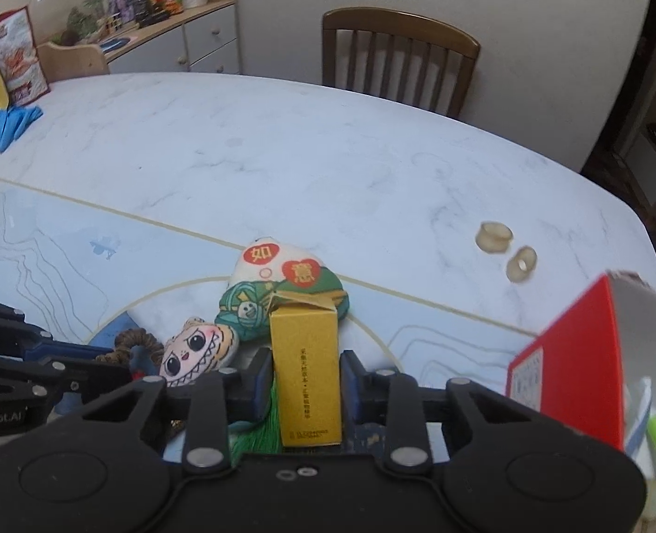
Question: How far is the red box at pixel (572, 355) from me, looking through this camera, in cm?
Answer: 14.0 centimeters

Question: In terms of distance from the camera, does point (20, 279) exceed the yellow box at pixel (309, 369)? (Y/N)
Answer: Y

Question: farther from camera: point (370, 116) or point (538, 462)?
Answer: point (370, 116)

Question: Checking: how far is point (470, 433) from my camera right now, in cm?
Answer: 6.5 centimeters

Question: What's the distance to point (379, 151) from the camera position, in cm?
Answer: 35.6 centimeters

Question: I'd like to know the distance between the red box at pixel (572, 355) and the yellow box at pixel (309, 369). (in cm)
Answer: 13.3 centimeters

